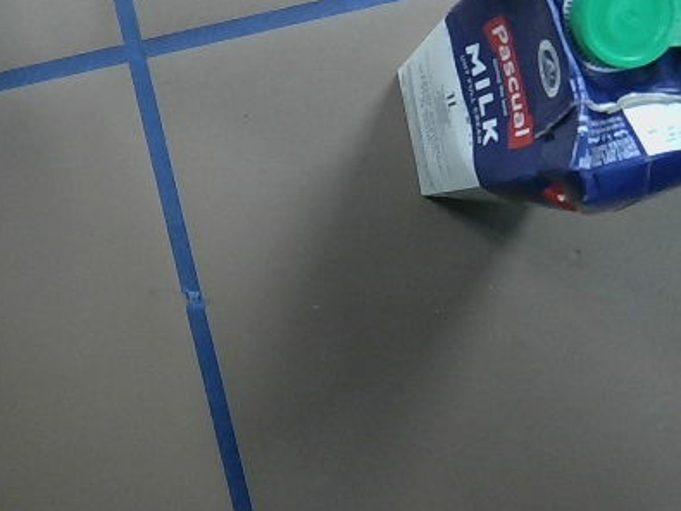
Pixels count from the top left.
What's the as-the-crow-flies distance from the point at (x=112, y=209) to the point at (x=207, y=442)? Measure in cm. A rough figure will do. Leave out the unit.
13

When you look at this photo, can you tell me which of the two, the point at (x=207, y=442) or the point at (x=616, y=156), is positioned farther away from the camera that took it?
point at (x=207, y=442)

Compute the norm of the vector from the point at (x=219, y=111) to the point at (x=616, y=156). Measure in cm. A rough figure will do. Leave out the unit.
23

Report the depth value at the point at (x=307, y=410). Measure in cm. A rough figure will do. Leave out the unit.
43

